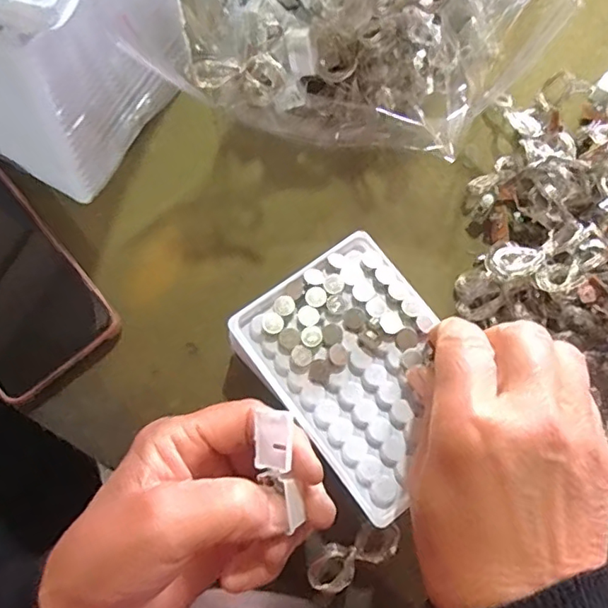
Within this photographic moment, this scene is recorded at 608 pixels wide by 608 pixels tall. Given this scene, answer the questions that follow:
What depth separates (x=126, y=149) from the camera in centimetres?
36.6

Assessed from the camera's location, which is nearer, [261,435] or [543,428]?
[543,428]

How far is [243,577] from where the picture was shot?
24.5cm

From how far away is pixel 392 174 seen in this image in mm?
366

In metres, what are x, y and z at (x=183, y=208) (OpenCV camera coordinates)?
(-0.080, -0.063, 0.360)

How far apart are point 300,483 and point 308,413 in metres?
0.041

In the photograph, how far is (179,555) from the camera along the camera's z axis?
0.712 feet

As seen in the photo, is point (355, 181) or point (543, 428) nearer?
point (543, 428)

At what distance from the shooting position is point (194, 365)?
0.325 m

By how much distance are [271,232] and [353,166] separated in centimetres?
7.3

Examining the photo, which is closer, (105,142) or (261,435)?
(261,435)

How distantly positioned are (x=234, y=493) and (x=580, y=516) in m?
0.134

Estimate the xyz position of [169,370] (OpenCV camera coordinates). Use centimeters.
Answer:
(-8.0, 4.0, 32.4)

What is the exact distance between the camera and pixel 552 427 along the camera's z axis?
0.654 ft

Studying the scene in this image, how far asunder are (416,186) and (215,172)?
0.442 feet

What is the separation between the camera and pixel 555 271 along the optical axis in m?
0.296

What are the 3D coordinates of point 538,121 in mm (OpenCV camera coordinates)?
(158, -123, 367)

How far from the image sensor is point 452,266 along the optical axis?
345 millimetres

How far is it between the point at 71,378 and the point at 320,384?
150mm

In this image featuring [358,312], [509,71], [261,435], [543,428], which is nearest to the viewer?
[543,428]

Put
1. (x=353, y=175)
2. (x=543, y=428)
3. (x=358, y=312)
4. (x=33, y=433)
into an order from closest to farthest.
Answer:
(x=543, y=428), (x=358, y=312), (x=353, y=175), (x=33, y=433)

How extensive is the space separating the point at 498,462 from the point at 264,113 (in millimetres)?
238

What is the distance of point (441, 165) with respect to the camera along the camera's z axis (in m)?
0.366
